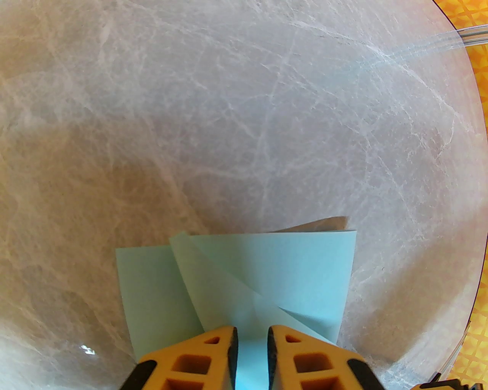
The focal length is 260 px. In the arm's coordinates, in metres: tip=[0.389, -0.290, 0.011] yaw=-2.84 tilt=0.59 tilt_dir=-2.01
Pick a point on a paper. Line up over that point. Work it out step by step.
Paper: pixel (249, 282)
Where the gripper would land: (230, 322)
Error right in the picture: about 0.007 m
Error up in the picture: about 0.017 m
Picture right, in the arm's axes = (cos(yaw), sin(yaw)) = (cos(-2.84), sin(-2.84)) = (-0.955, -0.297)
Picture up, in the arm's axes = (-sin(yaw), cos(yaw)) = (0.297, -0.955)
Move = error right * picture right + error up * picture up = 0.007 * (-0.955, -0.297) + 0.017 * (0.297, -0.955) = (-0.002, -0.018) m
Target = tip + move = (0.389, -0.290) + (-0.002, -0.018) = (0.387, -0.308) m
Distance to move = sqrt((-0.002)^2 + (-0.018)^2) = 0.018 m
Already lined up (within 0.02 m)? 0.018 < 0.02, so yes
